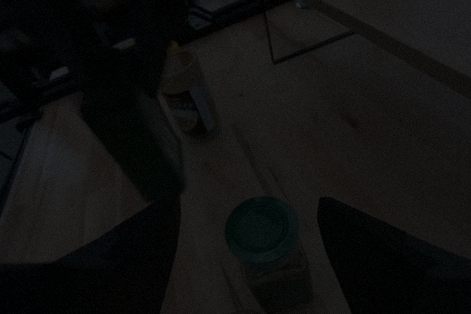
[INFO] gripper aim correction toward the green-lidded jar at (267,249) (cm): right by 1.3; down by 4.7
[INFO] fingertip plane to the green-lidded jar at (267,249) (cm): 3.5
